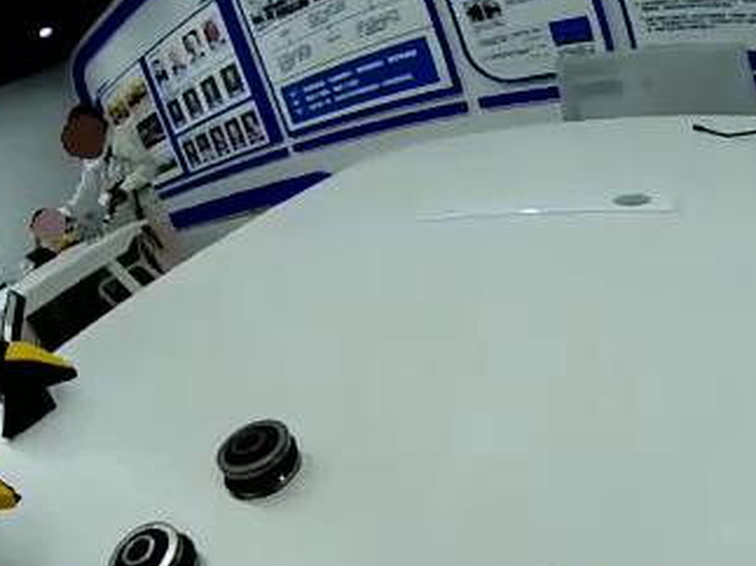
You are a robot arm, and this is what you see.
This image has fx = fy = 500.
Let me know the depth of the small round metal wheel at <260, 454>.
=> 24.1 centimeters
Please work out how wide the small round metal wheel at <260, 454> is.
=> 3.9 centimeters
